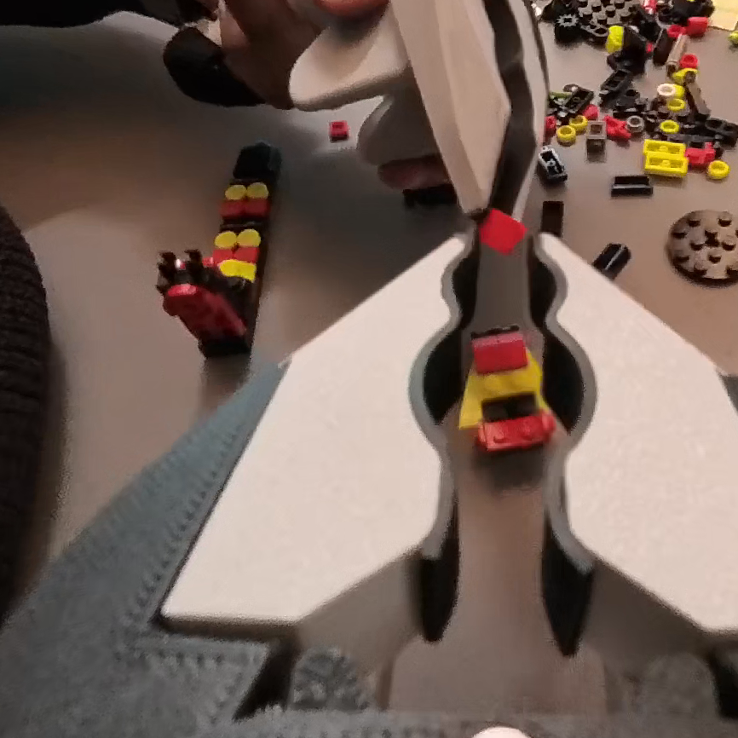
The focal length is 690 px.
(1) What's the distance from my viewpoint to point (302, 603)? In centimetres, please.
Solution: 7.0 centimetres
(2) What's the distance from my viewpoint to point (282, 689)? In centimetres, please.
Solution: 6.8 centimetres
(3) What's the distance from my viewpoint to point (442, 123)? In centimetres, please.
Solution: 15.2 centimetres
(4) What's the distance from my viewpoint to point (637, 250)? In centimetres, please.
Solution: 23.2 centimetres
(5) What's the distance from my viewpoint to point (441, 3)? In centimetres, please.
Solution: 15.1 centimetres
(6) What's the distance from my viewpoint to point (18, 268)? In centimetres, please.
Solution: 24.8 centimetres
